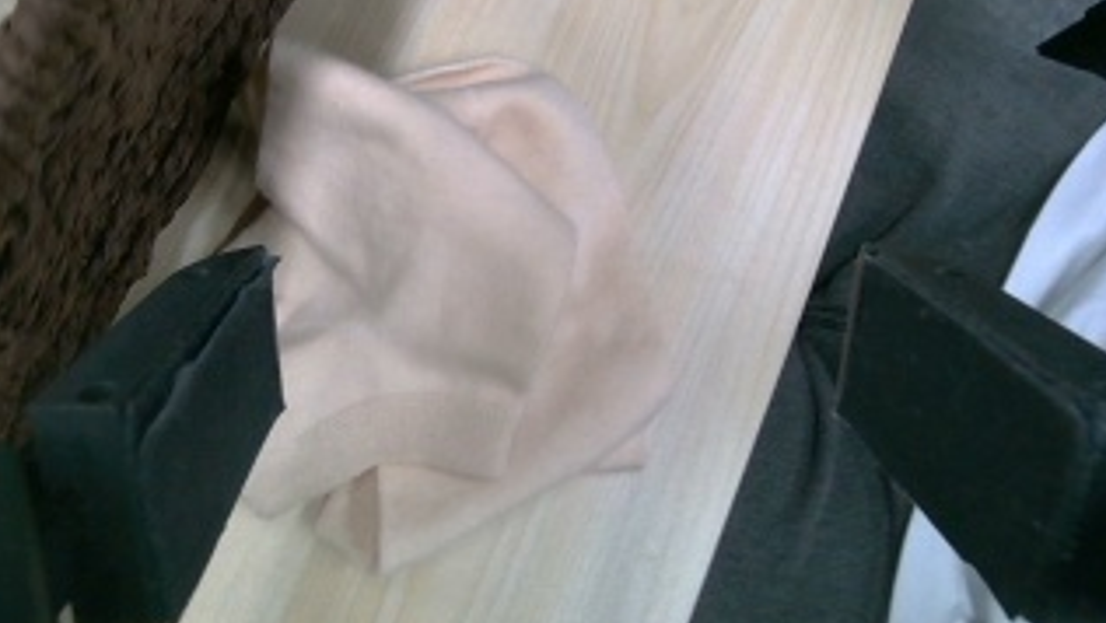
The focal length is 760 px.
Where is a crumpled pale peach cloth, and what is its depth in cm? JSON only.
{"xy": [453, 302], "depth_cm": 17.7}
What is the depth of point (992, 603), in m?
0.271
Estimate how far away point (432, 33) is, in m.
0.212
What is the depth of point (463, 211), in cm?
17.2
